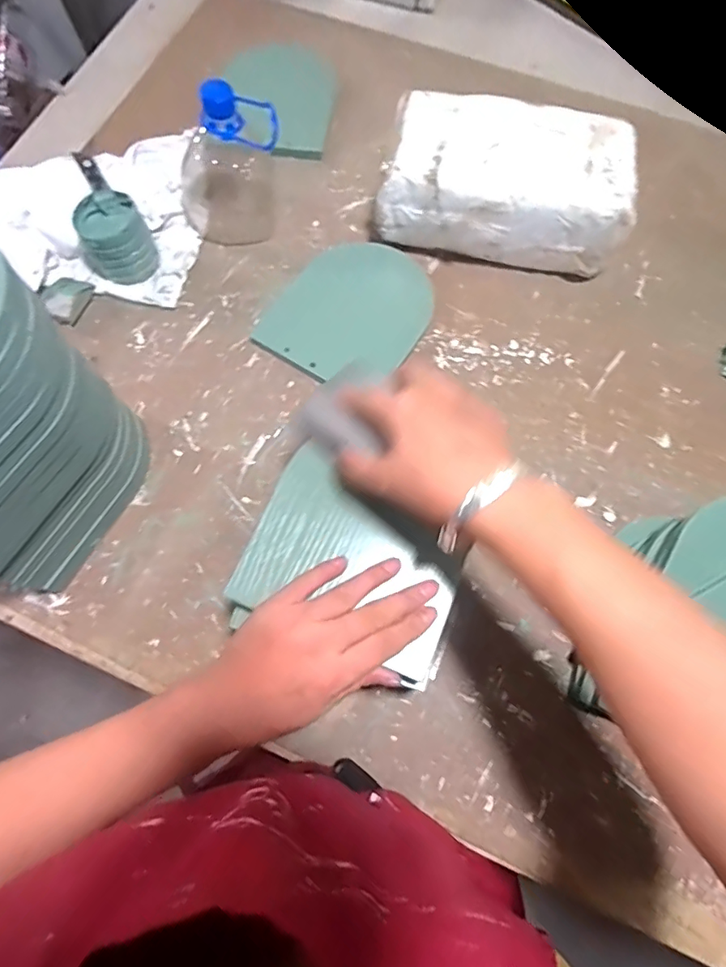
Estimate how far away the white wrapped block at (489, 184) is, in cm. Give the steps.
Edge pixels: (385, 173), (636, 217)
Real size ≈ 26.5 cm
Size in pixels = √((636 − 385)² + (217 − 173)²) = 255 px
Focal length ≈ 500 px
Distance from the camera = focal length × real size / size in pixels = 500 × 26.5 / 255 = 52.0 cm
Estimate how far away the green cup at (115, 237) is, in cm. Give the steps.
Edge pixels: (98, 190), (130, 285)
Real size ≈ 10.4 cm
Size in pixels = √((130 − 98)² + (285 − 190)²) = 100 px
Distance from the camera = focal length × real size / size in pixels = 500 × 10.4 / 100 = 52.0 cm
